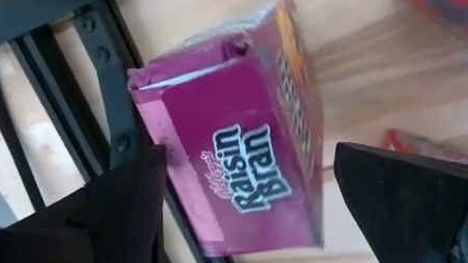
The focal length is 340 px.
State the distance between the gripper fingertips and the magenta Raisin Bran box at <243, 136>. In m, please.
0.018
